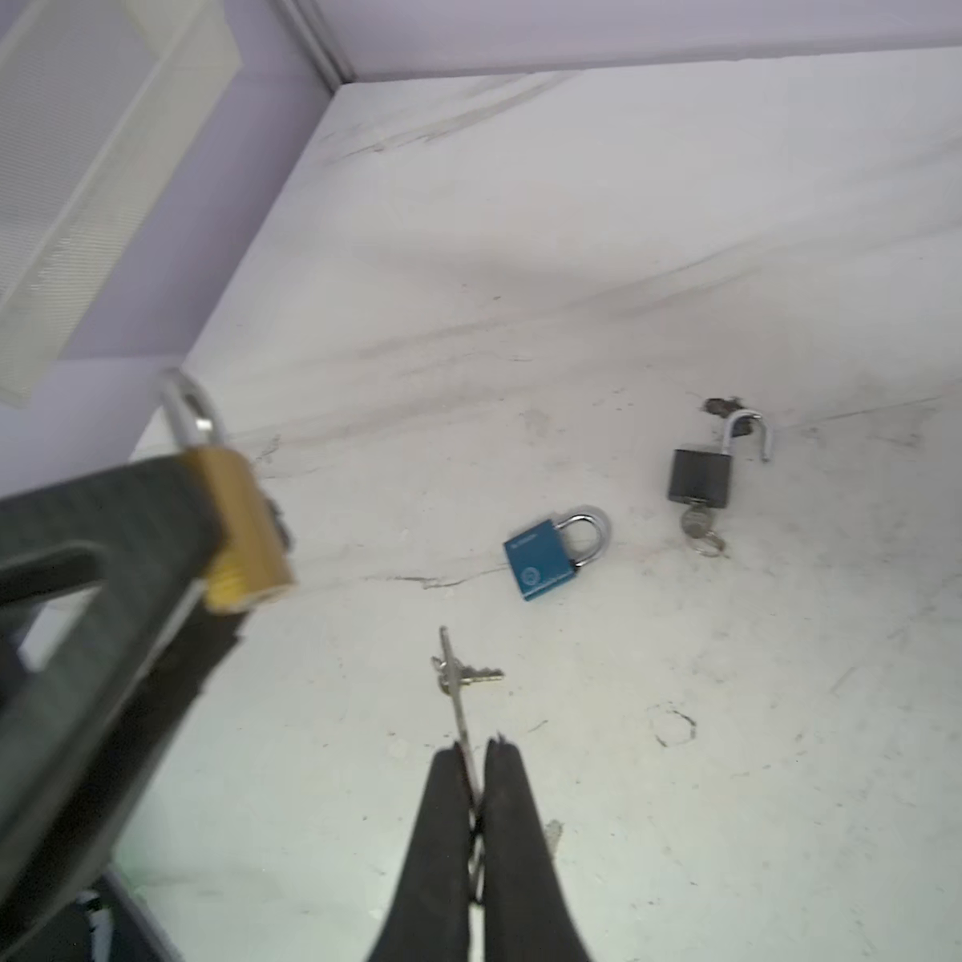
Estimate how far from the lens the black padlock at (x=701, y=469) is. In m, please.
That's 0.313m.
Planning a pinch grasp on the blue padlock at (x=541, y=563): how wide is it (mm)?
Around 36mm, I'd say.
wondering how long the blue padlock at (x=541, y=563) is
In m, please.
Around 0.064m long.
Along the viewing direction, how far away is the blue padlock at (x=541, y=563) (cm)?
The blue padlock at (x=541, y=563) sits about 32.7cm away.
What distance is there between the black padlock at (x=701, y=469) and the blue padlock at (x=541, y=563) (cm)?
Roughly 10.6cm.
